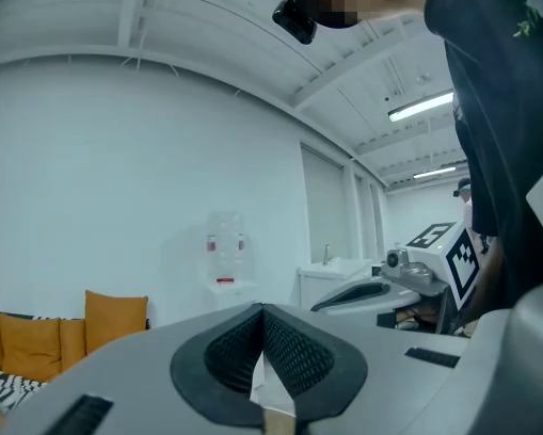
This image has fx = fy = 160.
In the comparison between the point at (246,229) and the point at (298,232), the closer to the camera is the point at (246,229).
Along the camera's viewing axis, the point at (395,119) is 1.84 m out.
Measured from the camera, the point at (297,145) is 2.23 m away.
